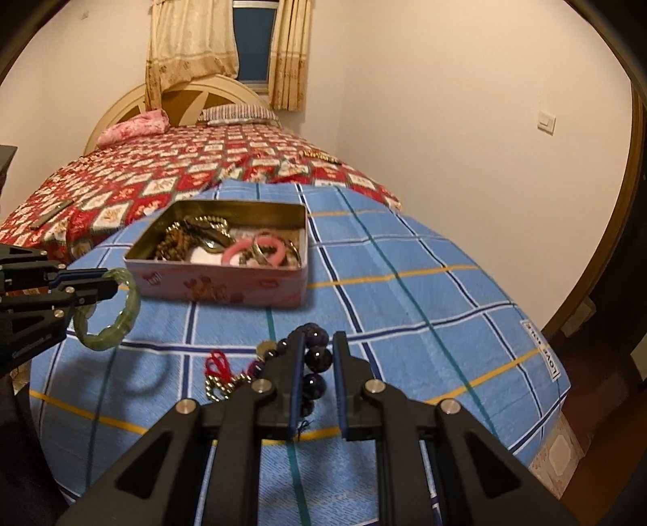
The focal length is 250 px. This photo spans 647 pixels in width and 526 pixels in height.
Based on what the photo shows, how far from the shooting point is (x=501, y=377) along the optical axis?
0.567ft

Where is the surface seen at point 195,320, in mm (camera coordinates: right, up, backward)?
(-113, -42, -213)

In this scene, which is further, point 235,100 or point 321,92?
point 321,92

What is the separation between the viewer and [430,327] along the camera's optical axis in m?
0.23

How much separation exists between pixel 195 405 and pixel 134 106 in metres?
2.52

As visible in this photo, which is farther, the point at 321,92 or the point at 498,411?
the point at 321,92

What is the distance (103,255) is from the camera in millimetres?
250

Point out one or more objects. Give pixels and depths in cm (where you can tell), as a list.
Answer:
- open tin [227,287]: 22.2 cm
- headboard [182,97]: 149.5 cm
- dark purple bead bracelet [318,358]
- green bracelet [125,320]

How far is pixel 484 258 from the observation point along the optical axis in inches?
42.16

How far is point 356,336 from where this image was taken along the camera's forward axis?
219 millimetres

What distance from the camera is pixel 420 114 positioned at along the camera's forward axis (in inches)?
48.30

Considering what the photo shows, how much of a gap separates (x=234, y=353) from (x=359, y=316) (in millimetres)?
123

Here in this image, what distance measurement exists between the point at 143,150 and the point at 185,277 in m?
1.22

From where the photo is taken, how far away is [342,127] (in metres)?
2.15

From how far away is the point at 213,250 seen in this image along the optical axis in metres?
0.29

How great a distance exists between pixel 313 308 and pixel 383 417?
18.2 centimetres

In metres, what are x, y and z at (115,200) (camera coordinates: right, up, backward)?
(-0.464, 0.176, -0.413)

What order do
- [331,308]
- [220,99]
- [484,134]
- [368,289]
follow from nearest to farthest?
[331,308]
[368,289]
[484,134]
[220,99]
